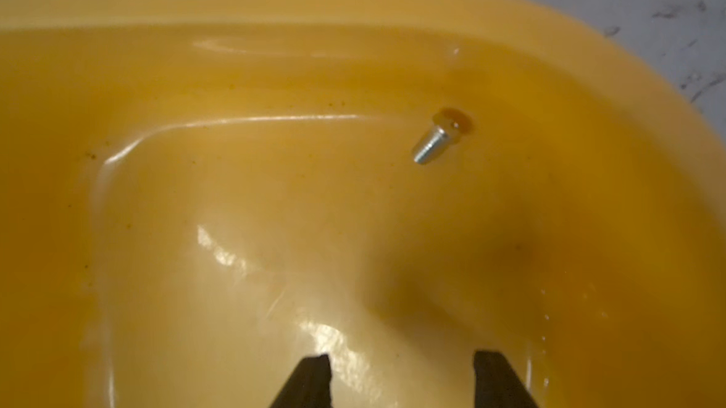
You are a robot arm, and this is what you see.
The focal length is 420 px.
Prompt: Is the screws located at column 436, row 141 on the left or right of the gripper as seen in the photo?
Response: Right.

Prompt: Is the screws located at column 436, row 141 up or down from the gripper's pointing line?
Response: Up.

